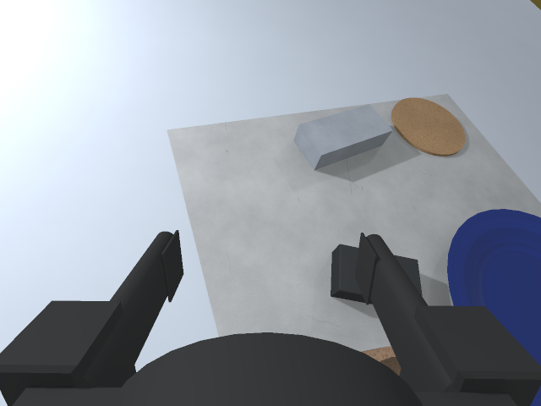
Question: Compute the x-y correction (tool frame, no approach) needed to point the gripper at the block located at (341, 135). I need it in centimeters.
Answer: right 7.5 and up 1.1

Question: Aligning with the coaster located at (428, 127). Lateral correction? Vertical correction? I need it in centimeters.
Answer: right 20.3 and up 0.9

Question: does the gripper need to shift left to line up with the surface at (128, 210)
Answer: Yes.

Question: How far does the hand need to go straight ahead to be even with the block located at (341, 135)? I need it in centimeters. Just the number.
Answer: 21.7

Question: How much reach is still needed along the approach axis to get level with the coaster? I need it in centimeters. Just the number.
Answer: 29.0

